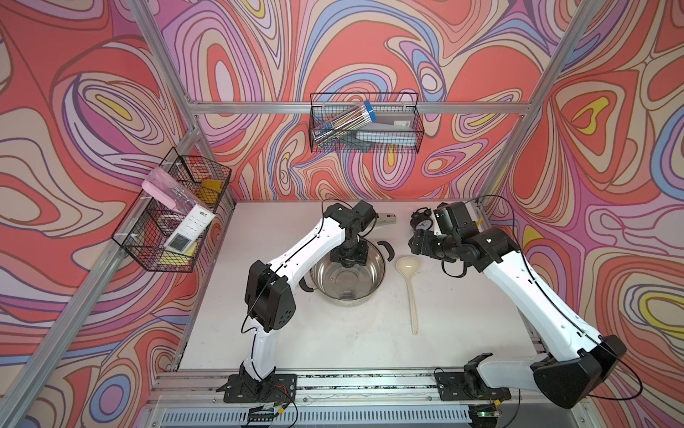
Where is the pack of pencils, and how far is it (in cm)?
(363, 114), 79.0 cm
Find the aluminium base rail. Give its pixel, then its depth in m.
(348, 397), 0.737 m
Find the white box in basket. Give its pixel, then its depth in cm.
(394, 128), 90.0 cm
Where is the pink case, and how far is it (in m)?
(177, 194), 0.734 m
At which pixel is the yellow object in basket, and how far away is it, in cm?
(208, 191), 79.0 cm
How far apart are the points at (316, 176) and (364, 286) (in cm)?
52.2
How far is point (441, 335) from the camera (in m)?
0.86
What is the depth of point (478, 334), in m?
0.86
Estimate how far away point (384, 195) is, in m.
1.25
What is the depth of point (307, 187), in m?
1.21
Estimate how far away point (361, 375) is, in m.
0.78
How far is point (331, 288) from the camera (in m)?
0.95
